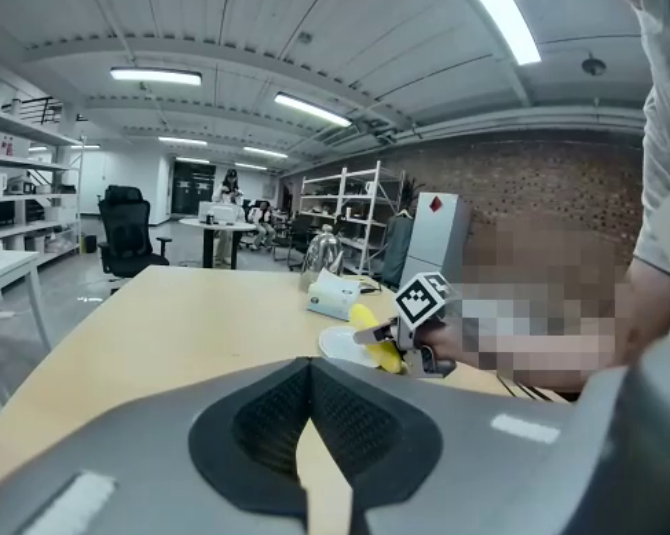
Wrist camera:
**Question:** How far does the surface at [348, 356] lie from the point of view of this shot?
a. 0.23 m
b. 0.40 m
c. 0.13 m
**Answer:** b

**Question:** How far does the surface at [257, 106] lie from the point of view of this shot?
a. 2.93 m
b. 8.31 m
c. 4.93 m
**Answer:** a

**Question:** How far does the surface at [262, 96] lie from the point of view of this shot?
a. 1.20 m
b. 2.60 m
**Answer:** b

